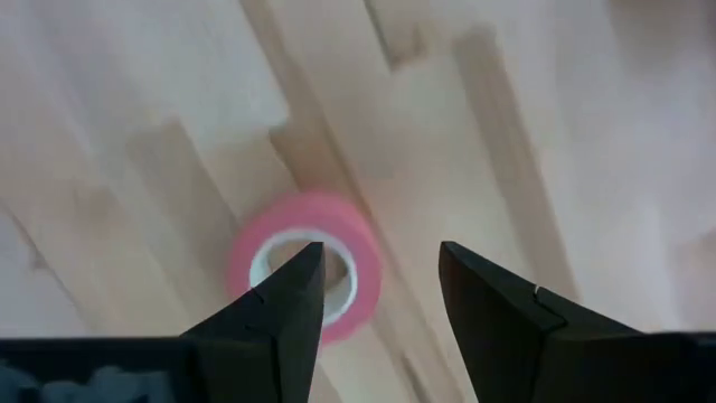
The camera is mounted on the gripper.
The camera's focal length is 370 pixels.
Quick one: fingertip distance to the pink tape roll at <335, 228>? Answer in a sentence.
The pink tape roll at <335, 228> is located 3.3 centimetres from the end effector's fingertips.
